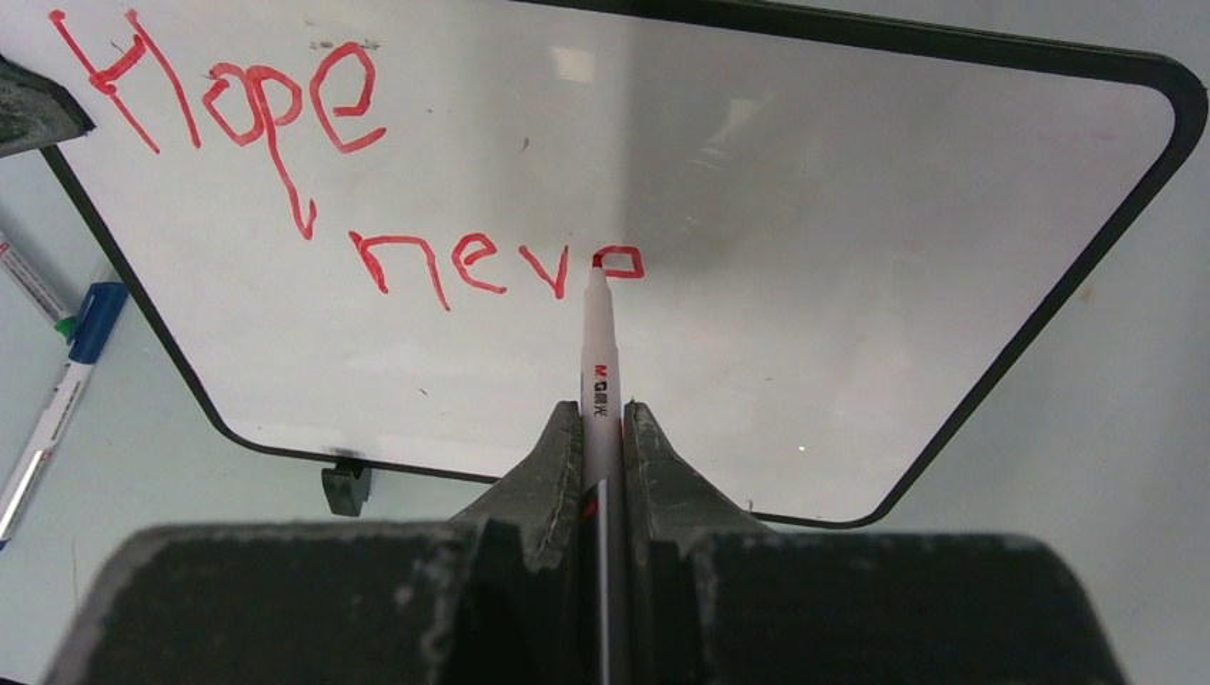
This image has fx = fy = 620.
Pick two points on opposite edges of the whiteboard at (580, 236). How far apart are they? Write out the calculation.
Physical size ≈ 30.1 cm
Edge pixels: (58, 167), (1062, 300)
Size in pixels = √((1062 - 58)² + (300 - 167)²) = 1013 px
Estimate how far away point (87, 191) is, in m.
0.187
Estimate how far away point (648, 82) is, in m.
0.147
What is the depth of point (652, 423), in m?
0.127
